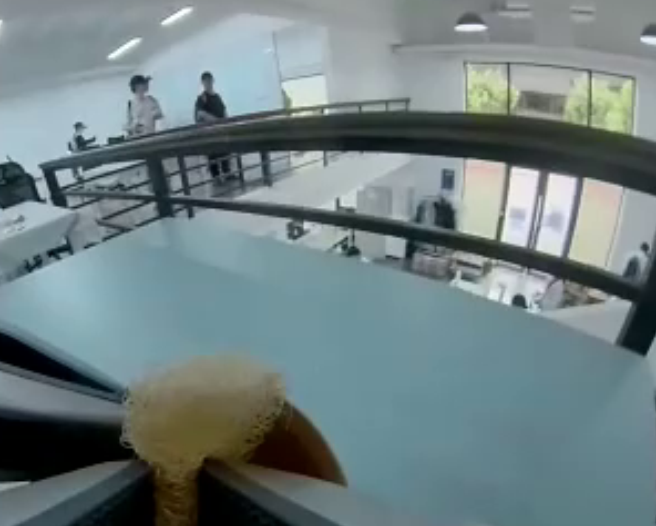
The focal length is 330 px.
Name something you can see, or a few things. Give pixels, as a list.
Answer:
- small brown bowl (311, 451)

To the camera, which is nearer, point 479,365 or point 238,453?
point 238,453

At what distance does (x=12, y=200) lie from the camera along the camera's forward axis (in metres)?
1.777

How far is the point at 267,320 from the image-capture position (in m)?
0.525

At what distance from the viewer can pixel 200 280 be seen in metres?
0.635

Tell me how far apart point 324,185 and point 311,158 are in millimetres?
521

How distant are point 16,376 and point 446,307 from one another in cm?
58.2

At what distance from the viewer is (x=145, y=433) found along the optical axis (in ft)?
0.270

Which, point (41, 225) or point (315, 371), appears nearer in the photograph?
point (315, 371)

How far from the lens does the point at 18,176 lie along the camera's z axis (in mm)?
1836

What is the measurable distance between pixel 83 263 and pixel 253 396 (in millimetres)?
875

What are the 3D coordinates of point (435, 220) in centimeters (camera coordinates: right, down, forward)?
(222.8, -86.1, 738.8)

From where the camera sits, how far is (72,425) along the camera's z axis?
2.91 inches

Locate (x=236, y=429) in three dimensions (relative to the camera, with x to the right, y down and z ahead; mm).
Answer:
(-25, 51, 93)

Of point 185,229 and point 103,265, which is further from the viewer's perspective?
point 185,229

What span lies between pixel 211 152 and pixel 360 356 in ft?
2.549

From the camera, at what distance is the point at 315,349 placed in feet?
1.542

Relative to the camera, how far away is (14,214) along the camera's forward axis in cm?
138.1
